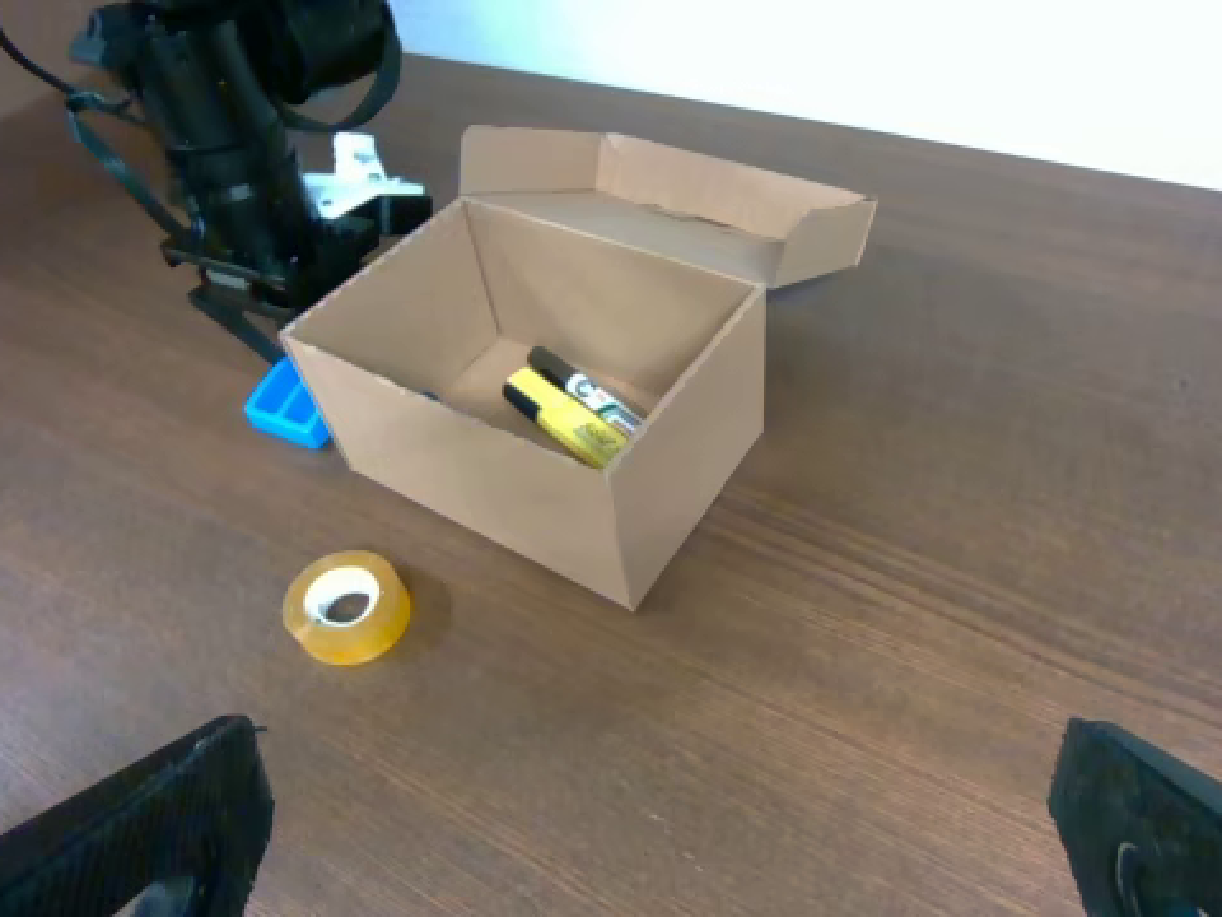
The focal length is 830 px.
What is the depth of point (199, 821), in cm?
8.1
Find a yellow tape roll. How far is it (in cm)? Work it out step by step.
Pixel: (344, 574)
Edges: (306, 650), (390, 565)
Size in the image = √((390 - 306)² + (650 - 565)²) = 120 px
True size ≈ 5.3 cm
Distance = focal length · true size / size in the image = 830 · 5.3 / 120 = 36.7 cm
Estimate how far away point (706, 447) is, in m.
0.405
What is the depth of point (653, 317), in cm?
44.9
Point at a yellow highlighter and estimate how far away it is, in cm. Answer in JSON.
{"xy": [563, 419], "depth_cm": 46.7}
